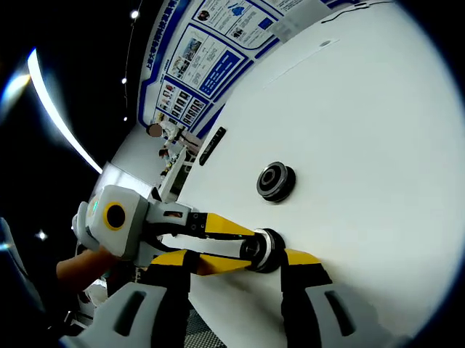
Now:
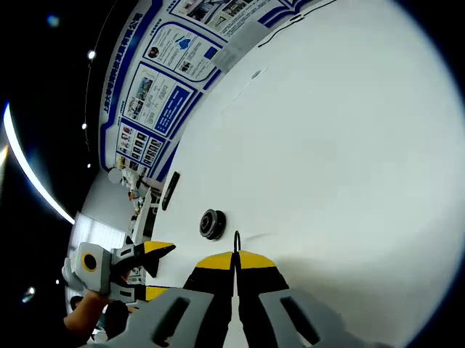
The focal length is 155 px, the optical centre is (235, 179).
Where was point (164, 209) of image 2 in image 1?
[202, 164]
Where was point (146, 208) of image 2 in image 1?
[178, 165]
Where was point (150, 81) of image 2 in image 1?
[199, 43]
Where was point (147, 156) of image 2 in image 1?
[187, 116]
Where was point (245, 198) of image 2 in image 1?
[328, 155]
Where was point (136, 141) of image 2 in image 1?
[178, 100]
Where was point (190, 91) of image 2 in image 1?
[241, 58]
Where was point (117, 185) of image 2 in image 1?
[153, 141]
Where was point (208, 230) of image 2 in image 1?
[271, 188]
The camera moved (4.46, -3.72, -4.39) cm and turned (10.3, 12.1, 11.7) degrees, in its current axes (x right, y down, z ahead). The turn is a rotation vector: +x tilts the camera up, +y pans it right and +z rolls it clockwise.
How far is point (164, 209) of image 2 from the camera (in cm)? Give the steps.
Match in image 1: (202, 164)
Lens distortion: too large to triangulate
Depth ≈ 54.3 cm
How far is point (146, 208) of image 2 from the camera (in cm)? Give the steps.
Match in image 1: (178, 165)
Lens distortion: too large to triangulate
Depth ≈ 174.2 cm
